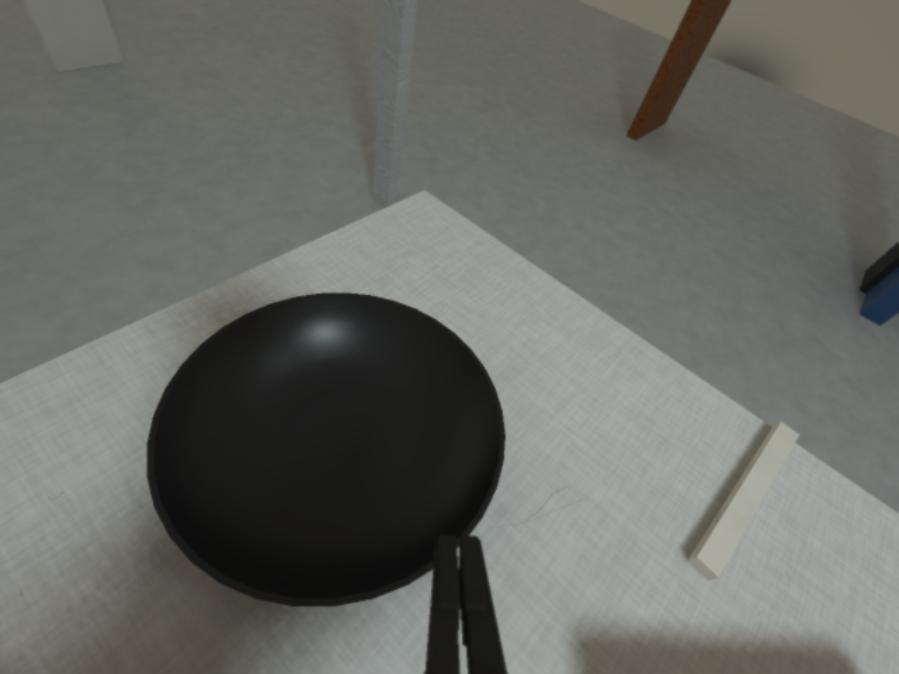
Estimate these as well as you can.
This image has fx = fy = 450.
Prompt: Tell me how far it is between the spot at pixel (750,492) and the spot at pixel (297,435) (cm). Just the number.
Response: 28

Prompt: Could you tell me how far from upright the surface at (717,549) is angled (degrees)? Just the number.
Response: 90

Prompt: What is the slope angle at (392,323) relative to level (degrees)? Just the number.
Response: 51

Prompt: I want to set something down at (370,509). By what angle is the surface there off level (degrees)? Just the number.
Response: 1

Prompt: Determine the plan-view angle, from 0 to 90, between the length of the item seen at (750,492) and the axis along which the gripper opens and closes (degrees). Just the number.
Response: 43

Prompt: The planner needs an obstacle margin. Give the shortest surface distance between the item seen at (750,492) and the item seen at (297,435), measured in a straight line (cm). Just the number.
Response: 12

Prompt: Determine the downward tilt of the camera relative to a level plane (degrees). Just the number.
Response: 49

